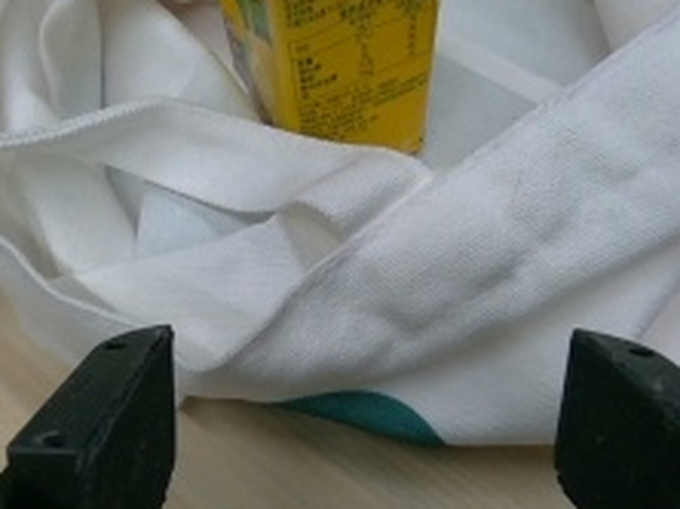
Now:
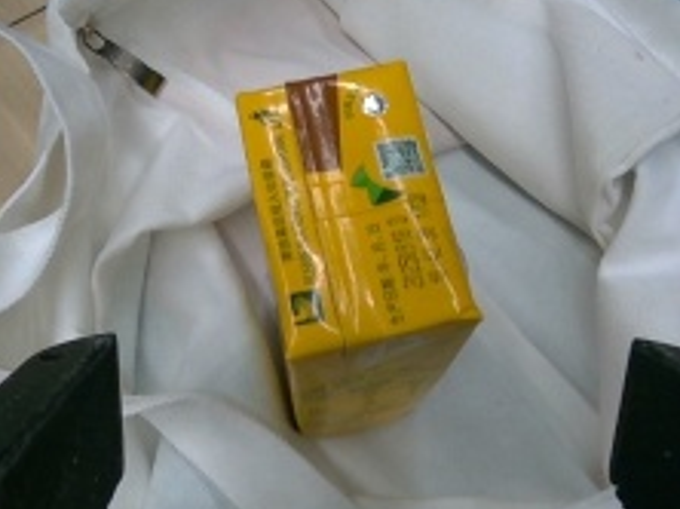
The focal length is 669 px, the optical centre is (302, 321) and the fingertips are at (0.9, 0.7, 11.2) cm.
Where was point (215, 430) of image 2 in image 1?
[200, 149]
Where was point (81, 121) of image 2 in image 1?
out of view
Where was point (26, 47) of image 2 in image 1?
out of view
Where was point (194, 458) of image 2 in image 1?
[183, 187]
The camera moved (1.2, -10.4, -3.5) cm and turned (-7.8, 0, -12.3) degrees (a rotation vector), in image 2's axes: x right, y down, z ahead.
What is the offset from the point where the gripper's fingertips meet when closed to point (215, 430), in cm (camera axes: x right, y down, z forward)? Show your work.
Same point in image 1: (200, 149)
Lens distortion: small
Without the rotation = (200, 149) rotated by (7.8, 0, 12.3) degrees = (246, 29)
Parallax in y = 29 − 430 = -401 px
Pixels from centre = 29 − 321 = -292 px
Depth = (focal length × move down − pixels from centre × move ahead) ÷ parallax = (669 × (-10.4) − (-292) × (-3.5)) ÷ (-401) = (-6957.6 − 1022) ÷ (-401) = -7979.6 ÷ (-401) = 19.9 cm
Right of the camera = (x − centre x) × depth ÷ focal length = (215 − 302) × 19.9 ÷ 669 = -2.6 cm
Down from the camera = (y − centre y) × depth ÷ focal length = (430 − 321) × 19.9 ÷ 669 = 3.2 cm
From the fingertips = (right, down, depth) − fingertips = (-2.6, 3.2, 19.9) − (0.9, 0.7, 11.2) = (-3.5, 2.5, 8.7) cm
Between the fingers? no
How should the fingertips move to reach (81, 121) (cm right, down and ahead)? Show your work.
Same point in image 1: out of view, so can't triangulate
Estimated depth ≈ 19.4 cm
Right of the camera = (x − centre x) × depth ÷ focal length = (81 − 302) × 19.4 ÷ 669 = -6.4 cm
Down from the camera = (y − centre y) × depth ÷ focal length = (121 − 321) × 19.4 ÷ 669 = -5.8 cm
From the fingertips = (right, down, depth) − fingertips = (-6.4, -5.8, 19.4) − (0.9, 0.7, 11.2) = (-7.3, -6.5, 8.2) cm
Between the fingers? no
